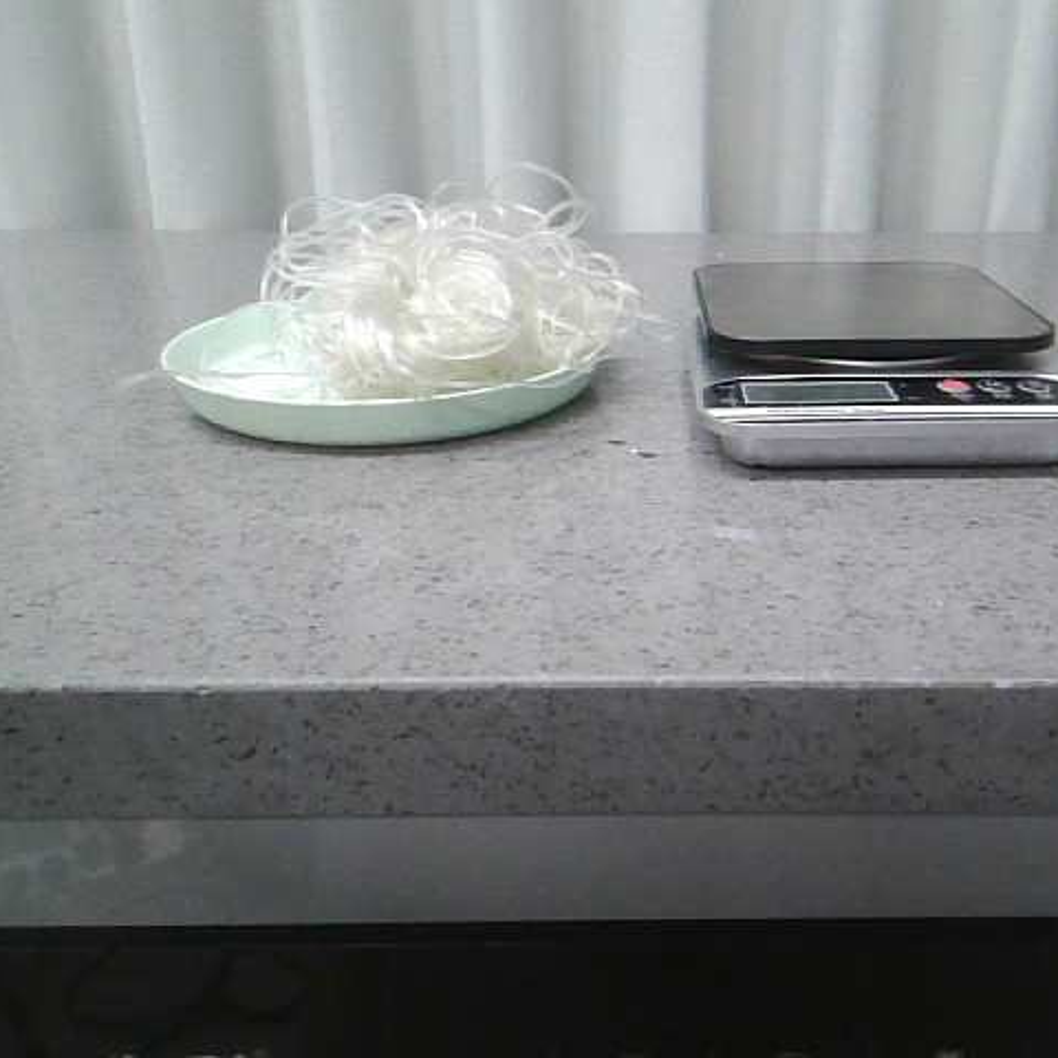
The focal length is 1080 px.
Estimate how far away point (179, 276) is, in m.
0.862
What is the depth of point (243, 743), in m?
0.264
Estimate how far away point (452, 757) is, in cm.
26.5
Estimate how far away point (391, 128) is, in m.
0.848
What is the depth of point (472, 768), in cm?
26.7
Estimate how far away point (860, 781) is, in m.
0.268
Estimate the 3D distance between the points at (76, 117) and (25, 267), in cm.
12.6
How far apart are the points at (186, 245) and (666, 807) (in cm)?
75.0
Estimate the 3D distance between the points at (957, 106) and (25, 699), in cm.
82.8
